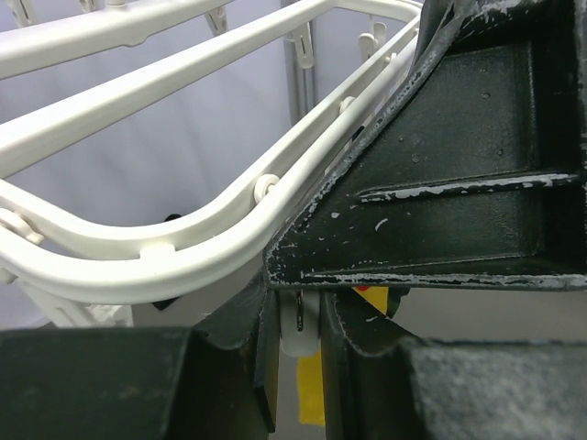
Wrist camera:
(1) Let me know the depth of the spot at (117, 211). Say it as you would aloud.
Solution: Sixty-five centimetres.
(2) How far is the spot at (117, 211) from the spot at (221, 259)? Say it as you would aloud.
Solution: Sixty-four centimetres.
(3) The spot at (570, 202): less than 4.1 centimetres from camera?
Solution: No.
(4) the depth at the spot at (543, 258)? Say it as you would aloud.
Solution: Nine centimetres.
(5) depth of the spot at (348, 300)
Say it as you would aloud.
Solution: Ten centimetres.
